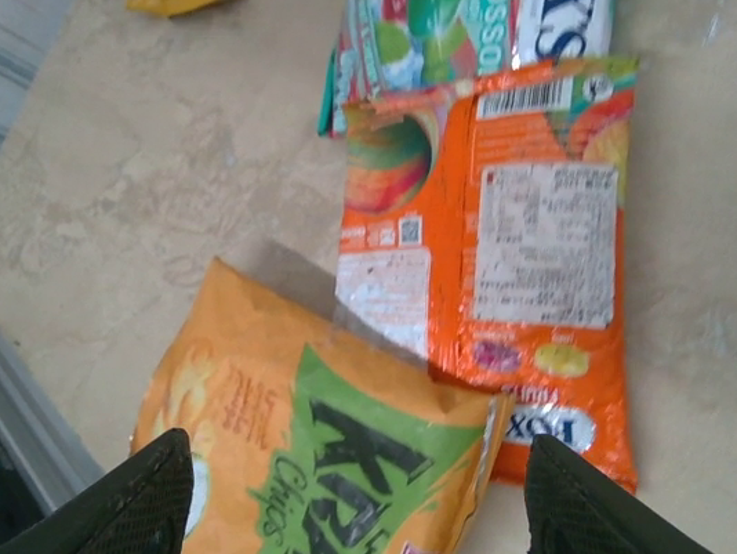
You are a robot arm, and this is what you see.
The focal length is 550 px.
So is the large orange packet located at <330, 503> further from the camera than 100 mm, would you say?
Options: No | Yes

Yes

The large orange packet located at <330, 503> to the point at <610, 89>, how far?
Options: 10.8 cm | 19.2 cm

19.2 cm

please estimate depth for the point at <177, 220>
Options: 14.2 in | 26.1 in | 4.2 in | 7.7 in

14.2 in

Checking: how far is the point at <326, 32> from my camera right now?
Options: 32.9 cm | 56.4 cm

32.9 cm

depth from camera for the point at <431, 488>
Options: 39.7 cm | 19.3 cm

19.3 cm

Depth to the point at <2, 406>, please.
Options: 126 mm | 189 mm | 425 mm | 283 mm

425 mm

